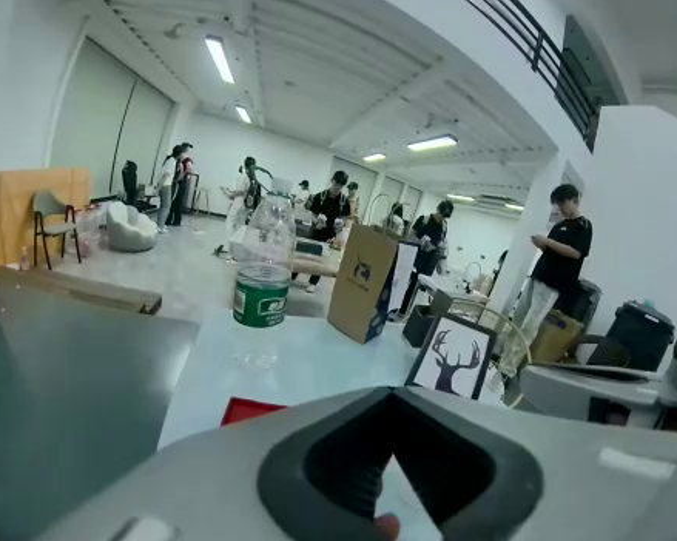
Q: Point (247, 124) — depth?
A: 452.1 cm, roughly.
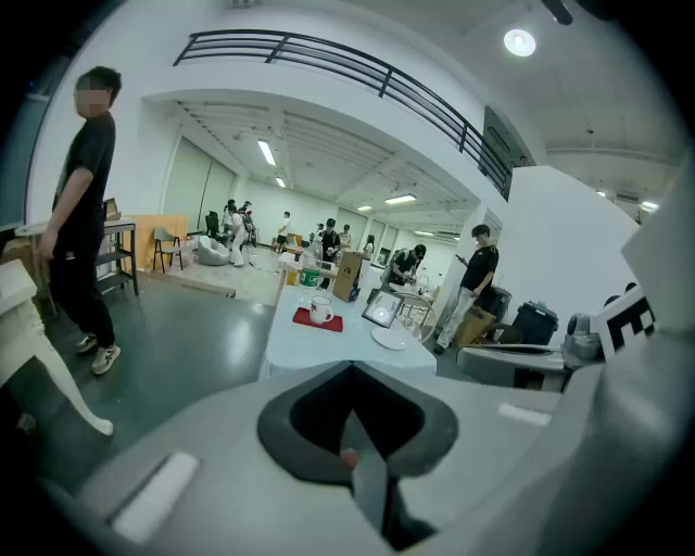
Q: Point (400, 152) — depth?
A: 204.8 cm, roughly.
